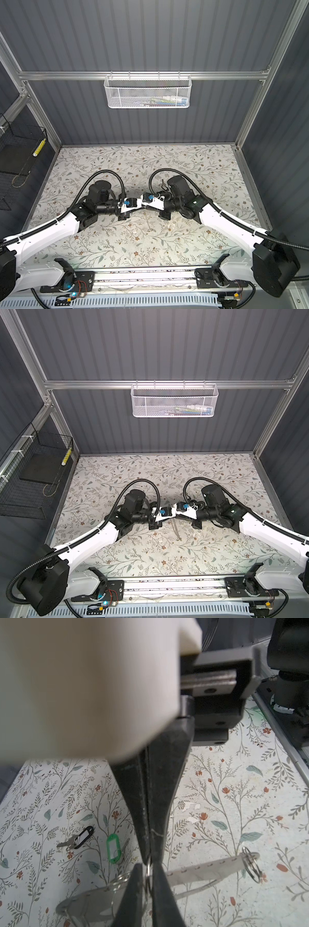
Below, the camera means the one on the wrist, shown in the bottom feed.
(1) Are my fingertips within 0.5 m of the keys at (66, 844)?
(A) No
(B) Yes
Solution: B
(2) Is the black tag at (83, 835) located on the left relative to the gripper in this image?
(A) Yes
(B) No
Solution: A
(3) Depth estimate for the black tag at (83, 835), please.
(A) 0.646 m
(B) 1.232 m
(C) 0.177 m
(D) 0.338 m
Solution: D
